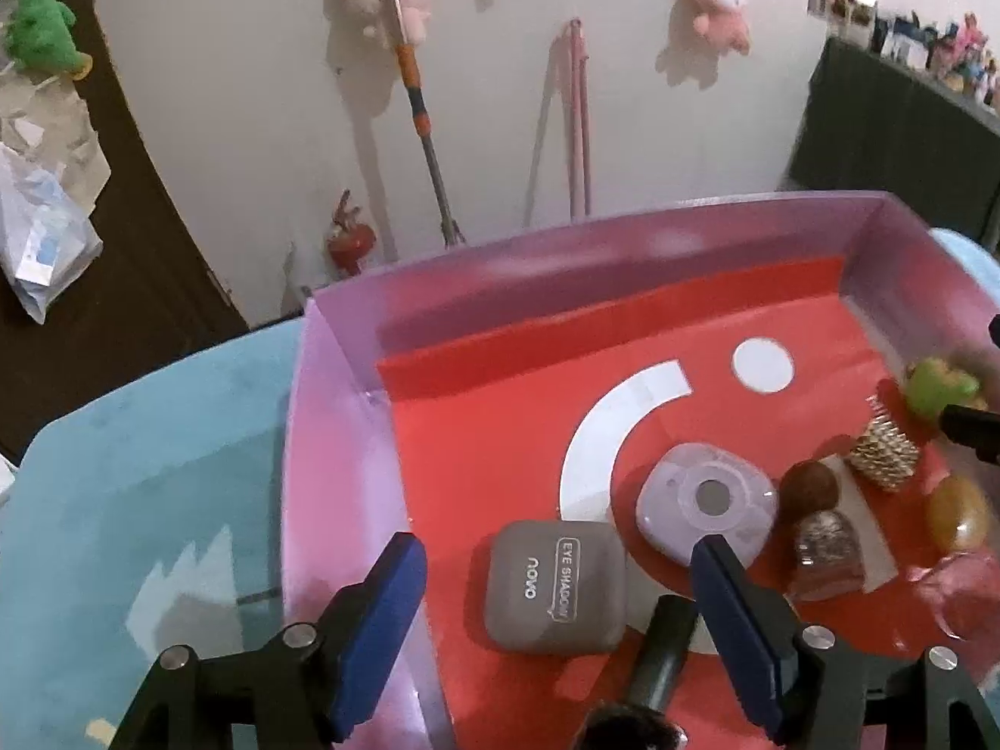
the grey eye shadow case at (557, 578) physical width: 47 mm
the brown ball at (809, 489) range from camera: 161 mm
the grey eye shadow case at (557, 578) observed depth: 153 mm
